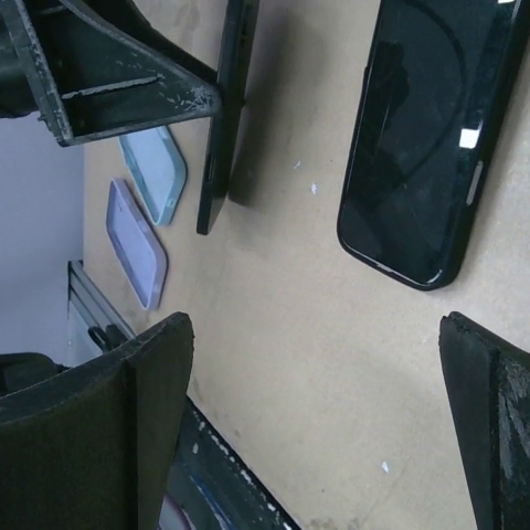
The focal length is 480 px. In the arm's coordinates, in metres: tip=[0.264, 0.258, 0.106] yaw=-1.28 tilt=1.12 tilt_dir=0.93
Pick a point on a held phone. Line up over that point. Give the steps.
Held phone: at (225, 110)
Spot straight below the gripper: (486, 295)
Offset right in the picture: about -0.132 m
Offset up in the picture: about 0.095 m
Picture right, in the arm's axes = (cos(yaw), sin(yaw)) = (cos(-1.28), sin(-1.28)) = (0.287, -0.958)
Picture up, in the arm's axes = (-sin(yaw), cos(yaw)) = (0.958, 0.287)
Move = offset right * picture right + offset up * picture up = -0.132 * (0.287, -0.958) + 0.095 * (0.958, 0.287) = (0.053, 0.154) m
New position = tip + move = (0.264, 0.258) + (0.053, 0.154) = (0.317, 0.412) m
Distance to move = sqrt(0.053^2 + 0.154^2) = 0.163 m
Lined up to begin with (within 0.02 m)? 0.163 >= 0.02, so no
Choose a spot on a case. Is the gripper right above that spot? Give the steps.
Case: at (157, 177)
Spot straight below the gripper: (486, 295)
Offset right in the picture: about -0.341 m
Offset up in the picture: about 0.078 m
Picture right, in the arm's axes = (cos(yaw), sin(yaw)) = (cos(-1.28), sin(-1.28)) = (0.287, -0.958)
Picture up, in the arm's axes = (-sin(yaw), cos(yaw)) = (0.958, 0.287)
Move = offset right * picture right + offset up * picture up = -0.341 * (0.287, -0.958) + 0.078 * (0.958, 0.287) = (-0.023, 0.349) m
New position = tip + move = (0.264, 0.258) + (-0.023, 0.349) = (0.241, 0.607) m
Distance to move = sqrt((-0.023)^2 + 0.349^2) = 0.350 m
Lined up (within 0.02 m)? 0.350 >= 0.02, so no
